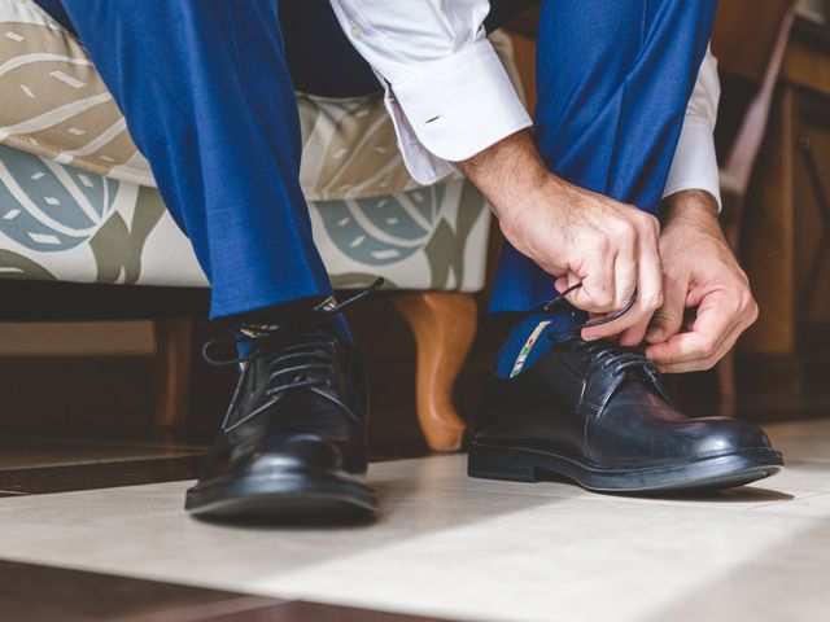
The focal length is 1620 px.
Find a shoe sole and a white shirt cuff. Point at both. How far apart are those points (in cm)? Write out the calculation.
Shoe sole: pixel (623, 476), depth ≈ 141.4 cm
White shirt cuff: pixel (454, 110), depth ≈ 142.1 cm
Difference in the image plane ≈ 35.3 cm
Depth difference = 142.1 - 141.4 = 0.7 cm
Distance = √(difference in the image plane² + depth difference²) = √(35.3² + 0.7²) = 35.3 cm
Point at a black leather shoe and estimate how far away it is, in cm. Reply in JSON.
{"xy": [608, 428], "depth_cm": 142.6}
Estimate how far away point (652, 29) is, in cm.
153.2
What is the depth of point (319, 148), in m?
1.844
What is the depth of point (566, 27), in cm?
156.2
